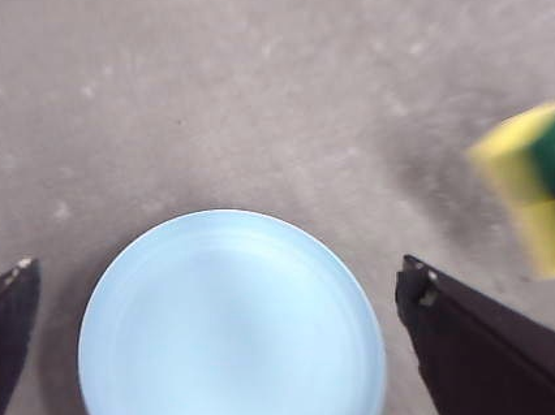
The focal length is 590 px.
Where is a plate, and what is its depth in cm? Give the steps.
Pixel: (231, 346)
Opposite edges: (80, 339), (381, 339)
Size in pixels = 381 - 80 = 301 px
Real size: about 20.6 cm
Depth = focal length * real size / size in pixels = 590 * 20.6 / 301 = 40.4 cm
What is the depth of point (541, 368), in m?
0.083
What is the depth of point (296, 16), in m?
0.631
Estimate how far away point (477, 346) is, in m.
0.099
